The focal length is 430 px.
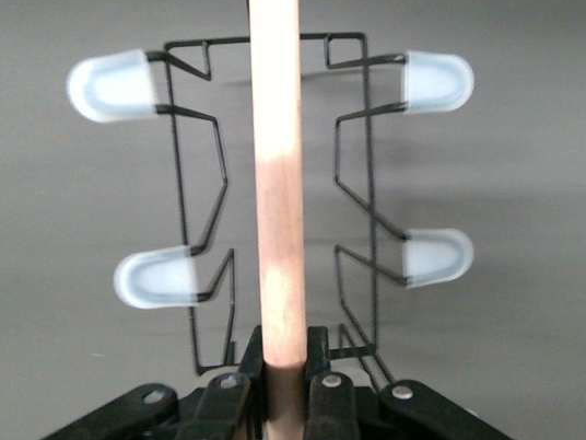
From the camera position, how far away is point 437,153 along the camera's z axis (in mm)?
365

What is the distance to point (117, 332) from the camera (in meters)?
0.427

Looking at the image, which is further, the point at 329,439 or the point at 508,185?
the point at 508,185

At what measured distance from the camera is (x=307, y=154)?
375mm

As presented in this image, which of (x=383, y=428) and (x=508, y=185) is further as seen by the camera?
(x=508, y=185)

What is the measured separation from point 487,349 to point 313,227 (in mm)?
205

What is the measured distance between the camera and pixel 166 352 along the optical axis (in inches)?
16.82

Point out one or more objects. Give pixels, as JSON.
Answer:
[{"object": "wire rack", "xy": [370, 161]}]

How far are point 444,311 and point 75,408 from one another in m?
0.383

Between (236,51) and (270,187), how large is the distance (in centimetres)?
28.3

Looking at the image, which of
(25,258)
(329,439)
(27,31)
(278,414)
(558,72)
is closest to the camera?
(329,439)

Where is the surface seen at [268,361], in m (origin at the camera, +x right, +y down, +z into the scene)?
(-0.007, 0.044, 0.133)

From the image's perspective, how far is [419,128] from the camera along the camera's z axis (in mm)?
362

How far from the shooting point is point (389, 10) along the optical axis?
1.131ft

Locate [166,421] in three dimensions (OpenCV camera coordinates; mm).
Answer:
(-32, 51, 110)

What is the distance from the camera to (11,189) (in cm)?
40.7

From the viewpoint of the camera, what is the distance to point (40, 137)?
394 millimetres

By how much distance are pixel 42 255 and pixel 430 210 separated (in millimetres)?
368
